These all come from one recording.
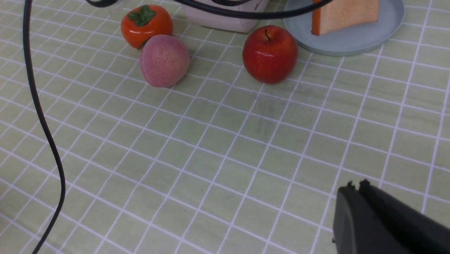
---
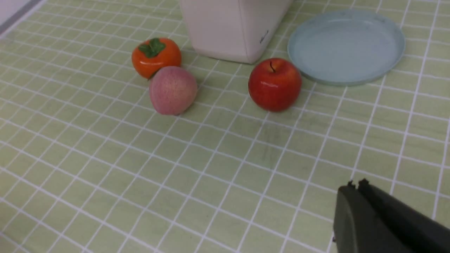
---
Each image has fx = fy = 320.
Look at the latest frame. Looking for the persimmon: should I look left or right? left
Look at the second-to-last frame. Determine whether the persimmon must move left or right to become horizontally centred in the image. right
